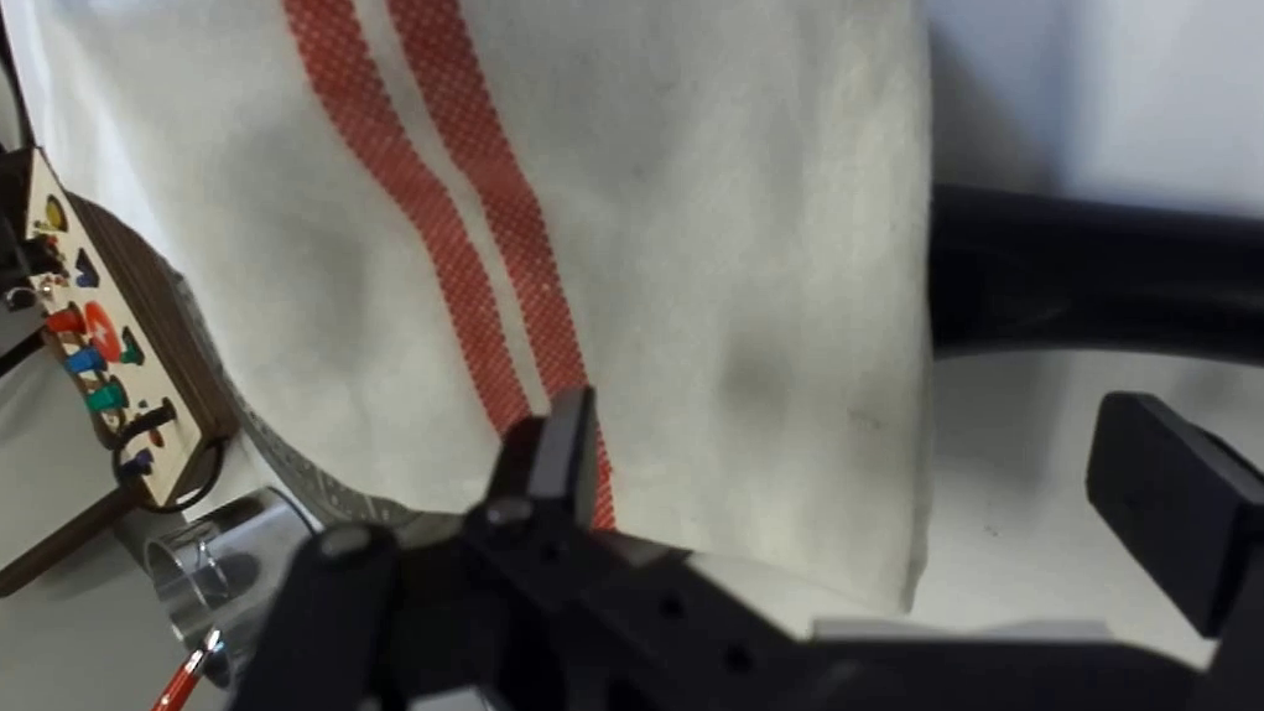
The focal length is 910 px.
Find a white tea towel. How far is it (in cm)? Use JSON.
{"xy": [516, 150], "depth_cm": 15.4}
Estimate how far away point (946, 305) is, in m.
0.172
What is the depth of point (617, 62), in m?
0.148
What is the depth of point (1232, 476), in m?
0.129
